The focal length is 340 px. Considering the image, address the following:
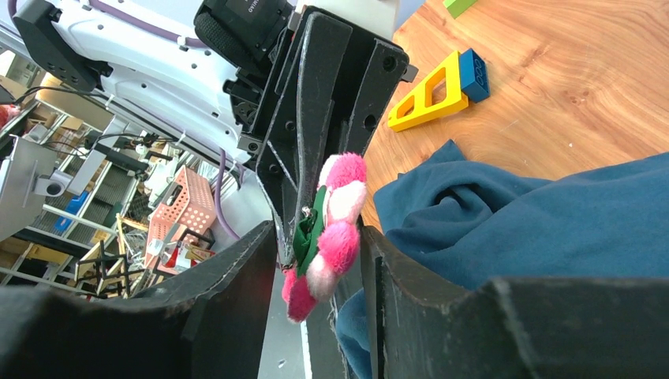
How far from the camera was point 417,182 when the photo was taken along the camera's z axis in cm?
31.1

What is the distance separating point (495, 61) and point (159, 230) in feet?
2.89

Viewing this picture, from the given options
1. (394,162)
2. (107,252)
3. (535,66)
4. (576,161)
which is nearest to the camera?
(576,161)

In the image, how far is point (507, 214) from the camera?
19.6 centimetres

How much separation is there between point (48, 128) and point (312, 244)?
207.30 inches

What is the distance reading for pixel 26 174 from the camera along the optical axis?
0.66m

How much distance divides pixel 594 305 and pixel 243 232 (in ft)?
2.39

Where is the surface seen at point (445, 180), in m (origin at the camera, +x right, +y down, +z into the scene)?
(0.086, -0.005, 0.255)

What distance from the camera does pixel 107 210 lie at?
4.20 metres

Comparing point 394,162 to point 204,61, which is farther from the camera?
point 394,162

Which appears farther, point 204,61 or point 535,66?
point 535,66

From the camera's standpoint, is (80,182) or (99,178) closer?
(80,182)

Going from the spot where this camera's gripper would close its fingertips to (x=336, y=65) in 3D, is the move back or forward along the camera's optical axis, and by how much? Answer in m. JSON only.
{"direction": "forward", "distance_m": 0.020}

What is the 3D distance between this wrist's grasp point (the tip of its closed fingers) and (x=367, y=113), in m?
0.07

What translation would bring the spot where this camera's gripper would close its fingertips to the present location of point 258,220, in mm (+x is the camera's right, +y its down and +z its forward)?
(-143, 50, 545)

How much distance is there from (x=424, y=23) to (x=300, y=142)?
543mm

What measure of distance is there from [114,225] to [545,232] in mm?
4824

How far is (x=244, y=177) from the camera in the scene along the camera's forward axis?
86.6cm

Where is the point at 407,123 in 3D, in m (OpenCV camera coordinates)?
(0.108, -0.090, 0.477)

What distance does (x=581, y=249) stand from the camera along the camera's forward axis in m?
0.18

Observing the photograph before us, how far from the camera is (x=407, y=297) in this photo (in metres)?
0.07

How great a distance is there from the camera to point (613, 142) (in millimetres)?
286

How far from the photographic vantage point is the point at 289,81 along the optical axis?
181 millimetres

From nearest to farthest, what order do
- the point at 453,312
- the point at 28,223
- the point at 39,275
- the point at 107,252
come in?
the point at 453,312 → the point at 28,223 → the point at 107,252 → the point at 39,275

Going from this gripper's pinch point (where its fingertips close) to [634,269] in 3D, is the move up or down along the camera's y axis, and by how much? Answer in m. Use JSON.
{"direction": "down", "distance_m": 0.022}

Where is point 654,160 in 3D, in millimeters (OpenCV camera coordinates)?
(207, -17, 215)

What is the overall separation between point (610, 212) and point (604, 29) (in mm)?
268
